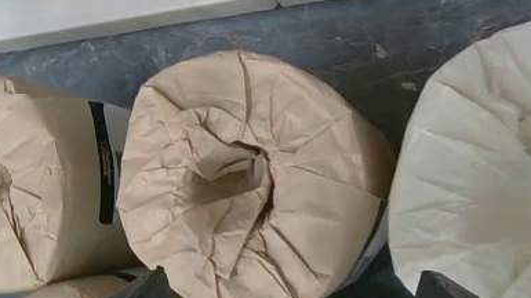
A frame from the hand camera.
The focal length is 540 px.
Which way does the printed tan roll @ <257, 177> slide in the picture if it's pulled toward the tan paper-wrapped paper towel roll @ <15, 174>, left or right?
=> Left
Which appears later when sweeping across the photo from left to right, the tan paper-wrapped paper towel roll @ <15, 174> or the printed tan roll @ <257, 177>?
=> The printed tan roll
